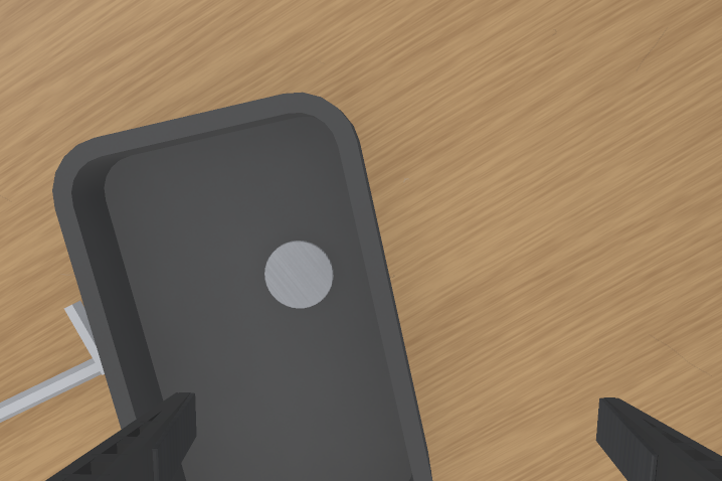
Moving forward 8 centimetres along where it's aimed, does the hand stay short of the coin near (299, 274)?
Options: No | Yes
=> No
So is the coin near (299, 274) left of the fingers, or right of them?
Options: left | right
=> left
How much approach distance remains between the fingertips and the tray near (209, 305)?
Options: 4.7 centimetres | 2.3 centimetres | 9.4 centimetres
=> 4.7 centimetres
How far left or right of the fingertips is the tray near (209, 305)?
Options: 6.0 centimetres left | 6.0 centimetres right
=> 6.0 centimetres left
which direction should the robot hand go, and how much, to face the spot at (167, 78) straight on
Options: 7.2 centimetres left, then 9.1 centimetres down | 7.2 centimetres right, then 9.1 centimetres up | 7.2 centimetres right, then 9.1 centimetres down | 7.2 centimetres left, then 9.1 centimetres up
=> 7.2 centimetres left, then 9.1 centimetres up
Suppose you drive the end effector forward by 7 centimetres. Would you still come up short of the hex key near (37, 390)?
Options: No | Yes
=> No
